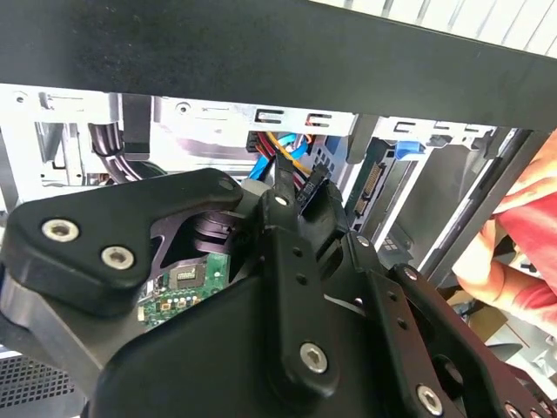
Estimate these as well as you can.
Q: In this picture, how far from the camera is the point at [216, 380]? Use millimeters.
A: 61 mm
Q: For the point at [494, 132] and the point at [38, 369], which is farther from the camera?
A: the point at [38, 369]
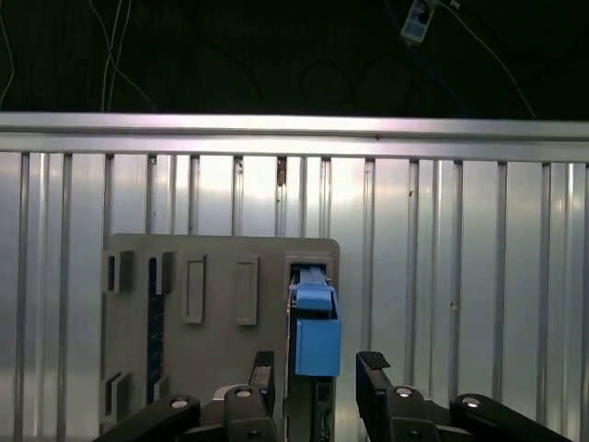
Q: In this picture, how far from the camera is the holder near [222, 314]? Use millimeters.
A: 322 mm
Q: For the slatted aluminium table near [460, 277] and the point at [471, 31], which is farther from the camera?
A: the point at [471, 31]
